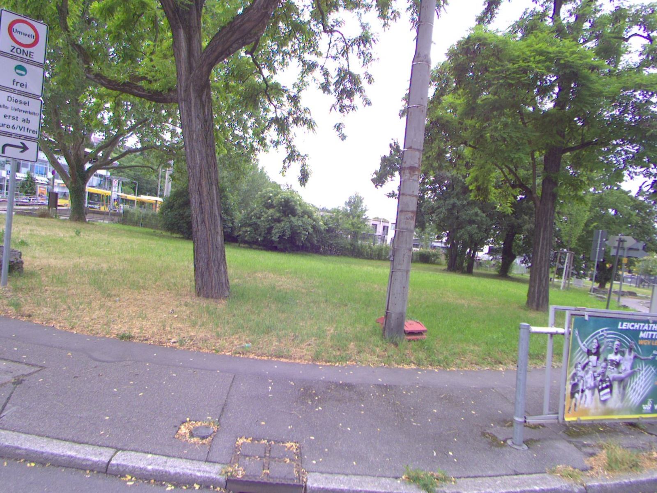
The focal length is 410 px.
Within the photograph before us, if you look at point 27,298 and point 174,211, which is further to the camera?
point 174,211

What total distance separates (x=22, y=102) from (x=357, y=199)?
66.3 metres

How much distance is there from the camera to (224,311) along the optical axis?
6362 millimetres

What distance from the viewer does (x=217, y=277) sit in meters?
7.01

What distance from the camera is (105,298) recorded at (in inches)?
244

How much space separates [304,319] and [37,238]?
36.1 ft

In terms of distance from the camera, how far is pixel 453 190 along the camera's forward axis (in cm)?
2792

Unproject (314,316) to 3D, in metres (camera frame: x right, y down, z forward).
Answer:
(-0.23, 1.13, 6.71)

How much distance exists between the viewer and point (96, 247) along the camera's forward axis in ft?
41.8

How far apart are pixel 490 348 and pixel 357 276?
8.29 m

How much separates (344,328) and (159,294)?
3322mm

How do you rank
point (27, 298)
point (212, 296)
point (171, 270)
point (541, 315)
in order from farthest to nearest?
point (541, 315) → point (171, 270) → point (212, 296) → point (27, 298)

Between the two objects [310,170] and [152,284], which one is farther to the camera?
[310,170]

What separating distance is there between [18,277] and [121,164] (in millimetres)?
20834

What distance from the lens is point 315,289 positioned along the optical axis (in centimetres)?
989

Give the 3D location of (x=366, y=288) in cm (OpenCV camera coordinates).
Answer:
(105, 114, 1153)

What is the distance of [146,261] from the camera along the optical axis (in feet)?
35.3

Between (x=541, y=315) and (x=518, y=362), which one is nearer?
(x=518, y=362)

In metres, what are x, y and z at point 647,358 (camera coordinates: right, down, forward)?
(2.90, 0.98, 3.79)

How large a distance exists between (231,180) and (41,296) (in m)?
21.2

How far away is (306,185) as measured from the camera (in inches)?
472

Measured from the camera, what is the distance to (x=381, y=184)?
2730 cm

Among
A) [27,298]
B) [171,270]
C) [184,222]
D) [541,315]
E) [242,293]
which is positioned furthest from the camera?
[184,222]
